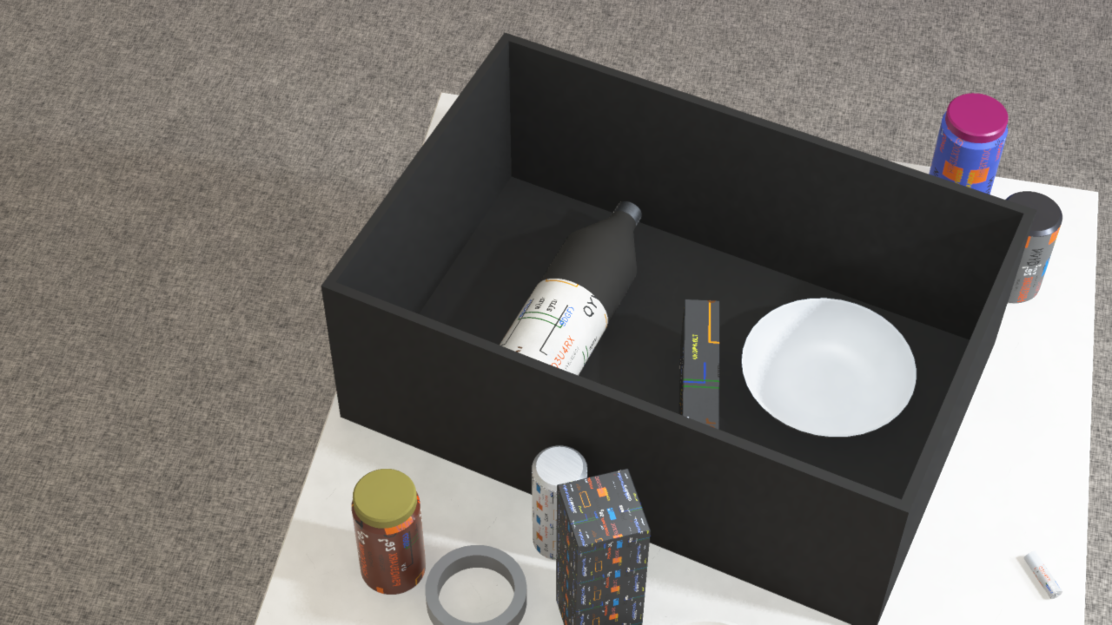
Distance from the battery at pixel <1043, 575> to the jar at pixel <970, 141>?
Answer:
0.49 meters
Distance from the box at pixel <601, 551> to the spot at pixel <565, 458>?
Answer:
0.15 meters
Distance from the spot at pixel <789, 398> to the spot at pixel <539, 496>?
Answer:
0.34 meters
